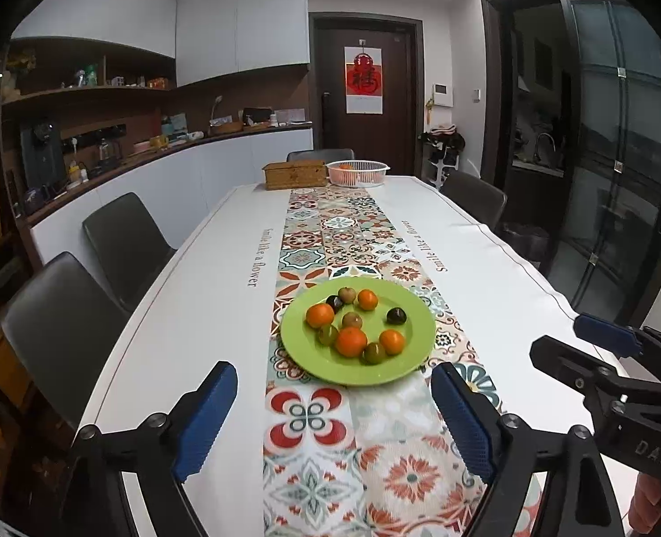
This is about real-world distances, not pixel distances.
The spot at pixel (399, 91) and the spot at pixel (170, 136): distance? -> approximately 2.05 m
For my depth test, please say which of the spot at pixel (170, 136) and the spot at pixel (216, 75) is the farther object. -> the spot at pixel (170, 136)
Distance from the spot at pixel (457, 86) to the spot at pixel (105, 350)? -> approximately 2.82 m
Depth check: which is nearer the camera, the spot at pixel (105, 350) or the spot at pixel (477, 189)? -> the spot at pixel (105, 350)
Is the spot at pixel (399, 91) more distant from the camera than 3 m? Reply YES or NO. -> NO
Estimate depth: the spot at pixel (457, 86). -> approximately 1.82 m
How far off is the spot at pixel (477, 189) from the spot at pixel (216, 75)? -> approximately 1.89 m
